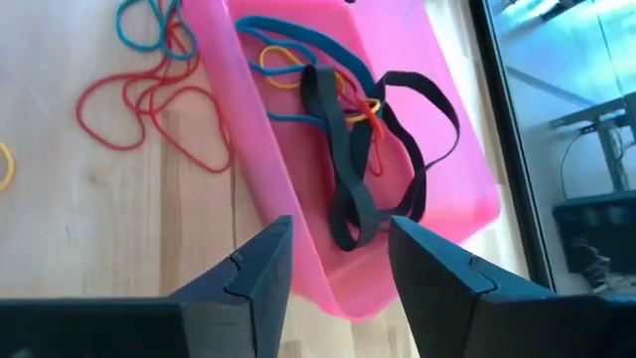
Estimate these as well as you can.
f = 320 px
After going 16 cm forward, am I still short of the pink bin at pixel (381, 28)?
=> yep
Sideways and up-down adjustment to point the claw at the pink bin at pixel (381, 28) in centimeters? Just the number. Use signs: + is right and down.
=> (+4.9, -8.1)
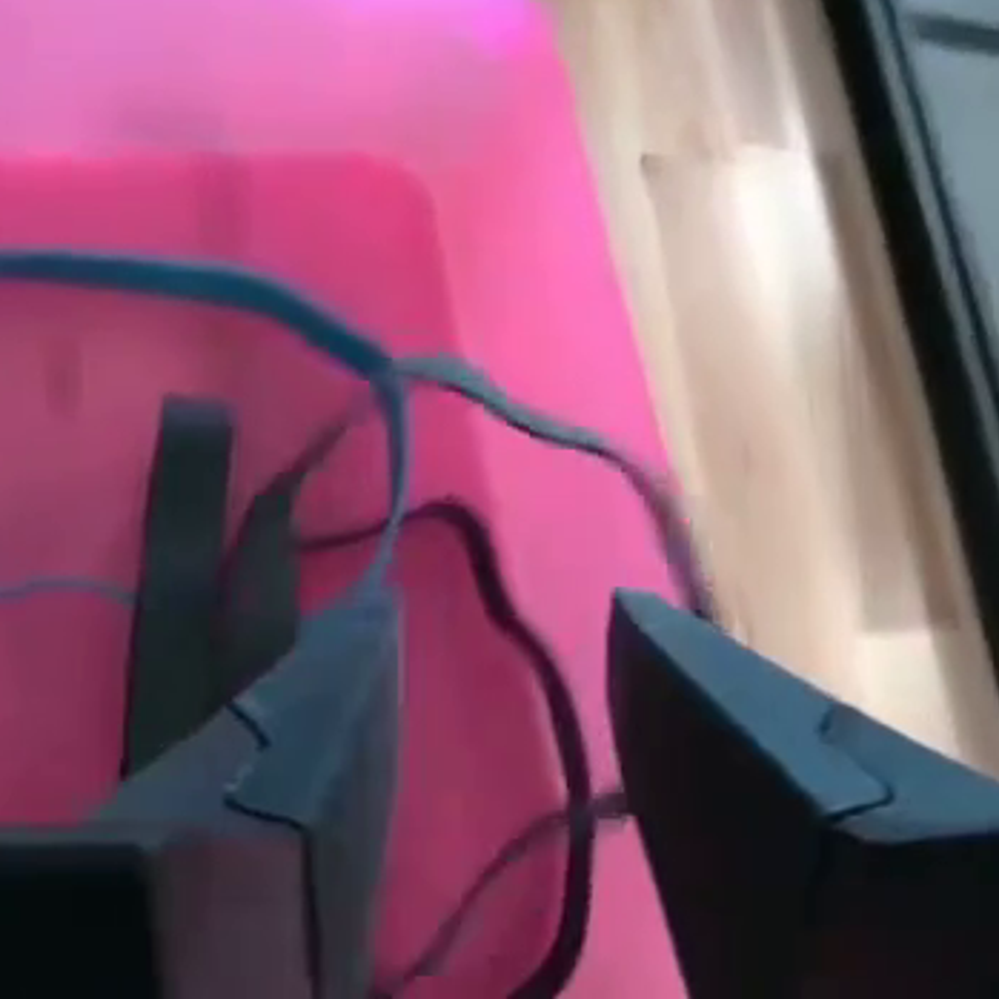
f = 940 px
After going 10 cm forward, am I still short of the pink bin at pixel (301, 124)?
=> yep
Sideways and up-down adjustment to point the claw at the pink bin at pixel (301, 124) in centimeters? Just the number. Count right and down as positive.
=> (-4.8, -5.8)
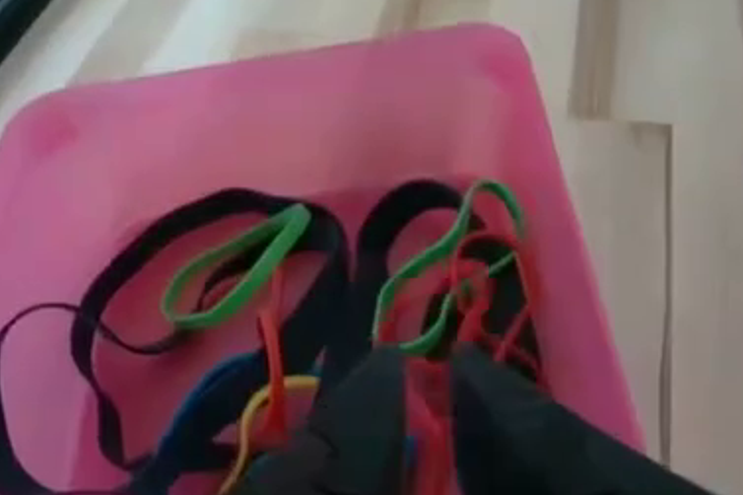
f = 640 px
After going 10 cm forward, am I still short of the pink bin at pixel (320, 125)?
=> yep
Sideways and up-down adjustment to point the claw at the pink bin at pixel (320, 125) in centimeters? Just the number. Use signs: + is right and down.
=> (-3.0, -1.9)
